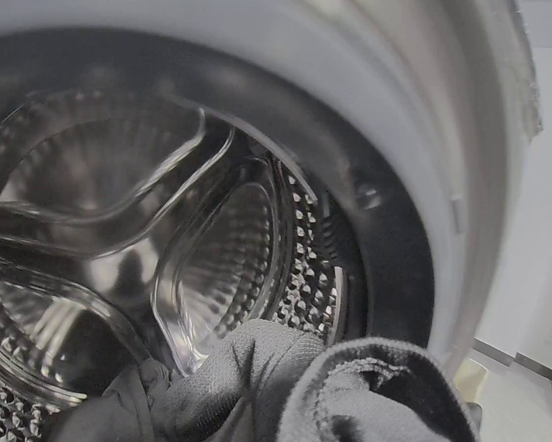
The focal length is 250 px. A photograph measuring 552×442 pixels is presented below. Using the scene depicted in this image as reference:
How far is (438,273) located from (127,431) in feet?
1.002

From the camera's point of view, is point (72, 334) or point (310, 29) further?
point (72, 334)

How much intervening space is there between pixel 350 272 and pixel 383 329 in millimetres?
41

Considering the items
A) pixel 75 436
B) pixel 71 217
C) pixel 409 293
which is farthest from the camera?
pixel 71 217

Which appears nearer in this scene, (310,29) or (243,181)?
(310,29)

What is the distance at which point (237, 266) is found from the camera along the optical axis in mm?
389

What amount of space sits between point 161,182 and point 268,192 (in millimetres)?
161

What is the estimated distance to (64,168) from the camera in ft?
0.791

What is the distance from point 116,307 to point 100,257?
0.070m

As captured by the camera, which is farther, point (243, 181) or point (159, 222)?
point (243, 181)

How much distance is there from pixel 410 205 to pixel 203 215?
0.299m

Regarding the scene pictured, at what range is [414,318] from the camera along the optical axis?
117 mm

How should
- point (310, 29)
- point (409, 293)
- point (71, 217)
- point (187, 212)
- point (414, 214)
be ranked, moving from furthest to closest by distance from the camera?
point (187, 212)
point (71, 217)
point (409, 293)
point (414, 214)
point (310, 29)

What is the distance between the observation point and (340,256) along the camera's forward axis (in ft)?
0.482

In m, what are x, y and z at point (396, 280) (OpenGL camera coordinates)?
(0.058, -0.028, -0.114)

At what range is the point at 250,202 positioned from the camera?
1.281 ft

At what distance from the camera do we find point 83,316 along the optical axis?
0.265 metres

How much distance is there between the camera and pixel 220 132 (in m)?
0.348

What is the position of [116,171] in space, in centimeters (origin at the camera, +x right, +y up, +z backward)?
(-19.0, 6.5, -27.5)

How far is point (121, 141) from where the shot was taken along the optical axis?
0.915ft

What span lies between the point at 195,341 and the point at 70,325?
0.611 ft

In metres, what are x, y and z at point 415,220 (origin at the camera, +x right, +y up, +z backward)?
(0.049, 0.001, -0.082)

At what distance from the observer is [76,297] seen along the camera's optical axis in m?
0.257
